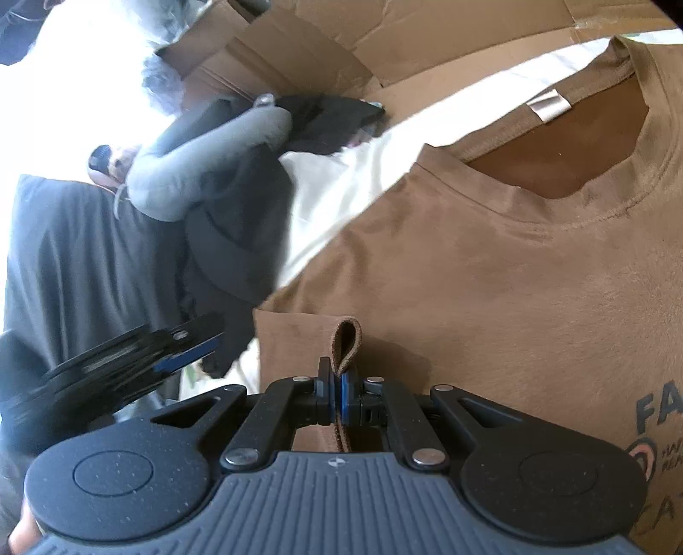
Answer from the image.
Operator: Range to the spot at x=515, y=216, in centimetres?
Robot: Estimated at 16.2 centimetres.
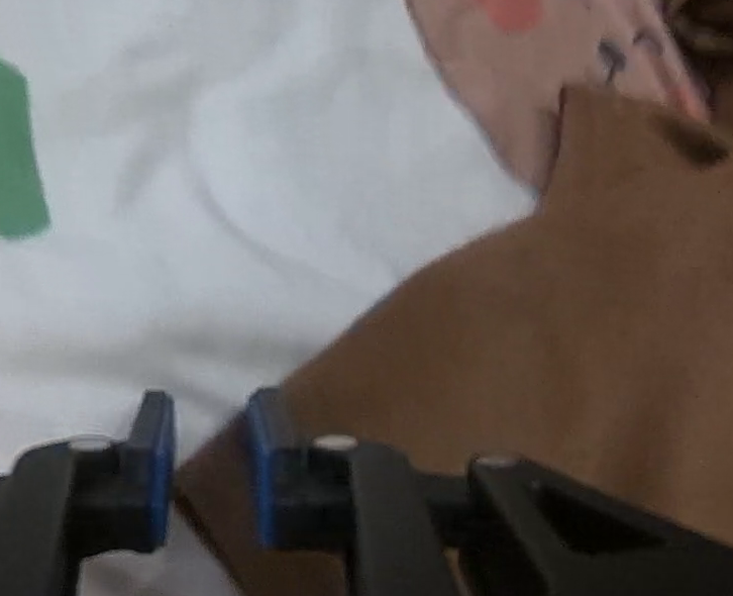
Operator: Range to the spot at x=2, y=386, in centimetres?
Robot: Estimated at 15.4 centimetres.
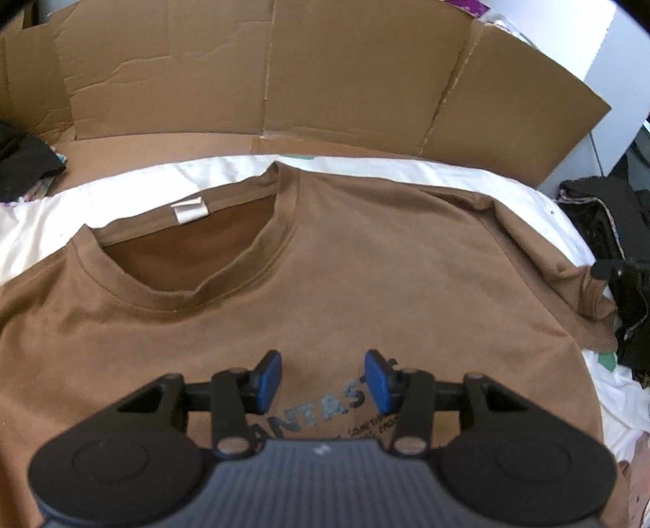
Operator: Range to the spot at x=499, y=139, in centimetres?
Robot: Estimated at 33.3 centimetres.
